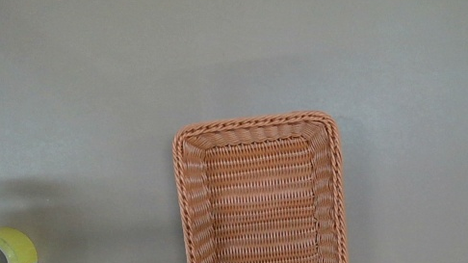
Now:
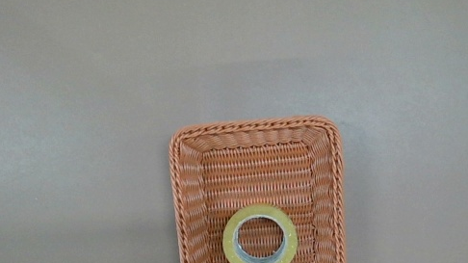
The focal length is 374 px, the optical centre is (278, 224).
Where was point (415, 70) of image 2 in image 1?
[412, 63]
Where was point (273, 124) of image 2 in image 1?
[272, 120]
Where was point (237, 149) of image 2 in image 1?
[238, 146]
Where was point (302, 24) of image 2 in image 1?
[299, 21]
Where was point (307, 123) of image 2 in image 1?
[306, 118]
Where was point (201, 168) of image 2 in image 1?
[204, 165]
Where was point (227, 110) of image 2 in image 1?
[228, 108]
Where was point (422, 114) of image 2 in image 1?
[419, 105]
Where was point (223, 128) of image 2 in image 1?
[224, 126]
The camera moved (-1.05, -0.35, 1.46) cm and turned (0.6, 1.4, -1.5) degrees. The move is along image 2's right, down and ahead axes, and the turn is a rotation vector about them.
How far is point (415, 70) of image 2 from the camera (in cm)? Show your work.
In image 1: (412, 63)
Lens distortion: small
Without the rotation = (412, 63) rotated by (-0.6, -1.4, 1.5) degrees = (405, 72)
Disparity in x = 405 - 415 = -10 px
Pixels from centre = 405 - 278 = 127 px
Depth = (focal length × move right - pixels from centre × move ahead) / disparity = (374 × (-1.05) - 127 × 1.46) / (-10) = (-392.7 - 185.42) / (-10) = -578.12 / (-10) = 57.8 cm
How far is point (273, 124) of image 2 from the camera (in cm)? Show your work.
In image 1: (272, 120)
Lens distortion: small
Without the rotation = (272, 120) rotated by (-0.6, -1.4, 1.5) degrees = (266, 124)
Disparity in x = 266 - 273 = -7 px, too small to triangulate
Depth ≈ 53.1 cm
